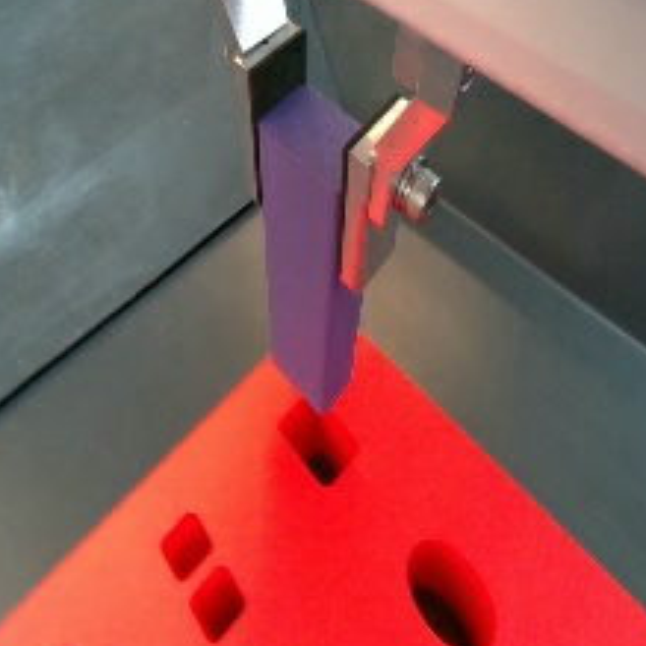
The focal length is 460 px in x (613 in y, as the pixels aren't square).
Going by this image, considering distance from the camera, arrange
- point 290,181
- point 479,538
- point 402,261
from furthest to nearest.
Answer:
point 402,261
point 479,538
point 290,181

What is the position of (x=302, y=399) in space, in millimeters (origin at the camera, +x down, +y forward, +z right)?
(29, 232, -11)

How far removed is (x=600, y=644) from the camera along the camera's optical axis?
17.4 cm

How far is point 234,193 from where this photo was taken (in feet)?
1.214

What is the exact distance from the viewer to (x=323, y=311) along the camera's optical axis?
0.157 meters

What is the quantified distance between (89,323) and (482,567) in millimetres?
277

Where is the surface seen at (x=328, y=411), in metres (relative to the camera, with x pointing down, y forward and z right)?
(0.032, 0.227, 0.003)

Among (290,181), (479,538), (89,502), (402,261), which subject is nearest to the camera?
(290,181)

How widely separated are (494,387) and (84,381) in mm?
267

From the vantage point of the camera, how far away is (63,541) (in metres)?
0.252

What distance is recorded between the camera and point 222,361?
0.305 meters

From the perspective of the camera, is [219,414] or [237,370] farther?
[237,370]

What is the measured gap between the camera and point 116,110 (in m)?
0.337

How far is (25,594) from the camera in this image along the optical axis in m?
0.238

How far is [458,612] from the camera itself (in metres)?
0.209

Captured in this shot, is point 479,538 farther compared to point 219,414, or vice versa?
point 219,414

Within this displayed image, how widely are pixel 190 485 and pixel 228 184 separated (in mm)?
212

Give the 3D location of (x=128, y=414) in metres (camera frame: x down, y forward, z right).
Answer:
(0.044, 0.289, -0.126)

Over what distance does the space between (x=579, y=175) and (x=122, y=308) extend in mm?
314

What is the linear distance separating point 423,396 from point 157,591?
5.38 inches

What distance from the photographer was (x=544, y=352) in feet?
0.967

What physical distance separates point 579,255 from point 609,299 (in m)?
0.027

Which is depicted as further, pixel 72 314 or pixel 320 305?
pixel 72 314
